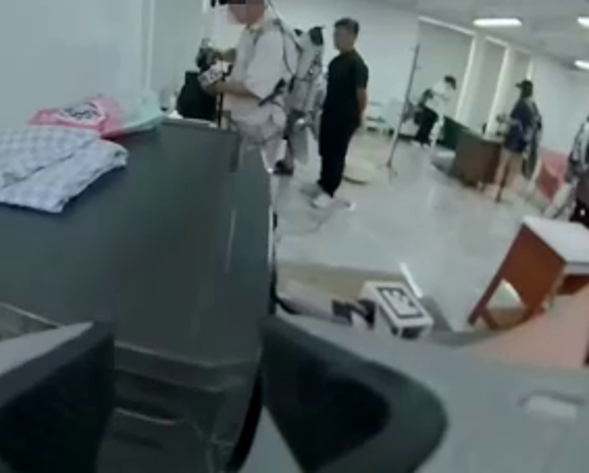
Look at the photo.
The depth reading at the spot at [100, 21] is 0.954 m.
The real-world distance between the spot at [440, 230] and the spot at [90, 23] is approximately 3.232 m.
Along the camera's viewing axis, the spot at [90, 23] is 0.883 m out.
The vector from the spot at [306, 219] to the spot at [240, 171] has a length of 2.176 m.
